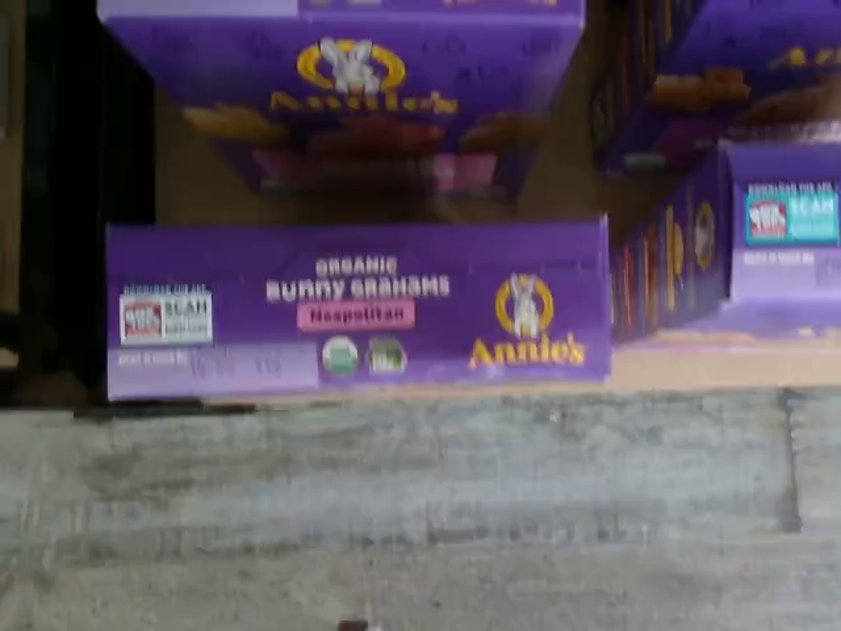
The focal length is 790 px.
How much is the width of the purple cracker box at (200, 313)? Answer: 4.4 centimeters
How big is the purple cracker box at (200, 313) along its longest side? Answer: 13.5 centimeters
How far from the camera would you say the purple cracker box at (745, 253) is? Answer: 21.4 centimeters
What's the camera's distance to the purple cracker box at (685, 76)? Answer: 30.1 centimeters
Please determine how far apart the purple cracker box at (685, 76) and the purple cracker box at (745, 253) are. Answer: 11.5 centimeters
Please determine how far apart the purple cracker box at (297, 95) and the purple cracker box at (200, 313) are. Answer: 9.6 centimeters
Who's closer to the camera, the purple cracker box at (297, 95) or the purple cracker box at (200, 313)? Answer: the purple cracker box at (200, 313)
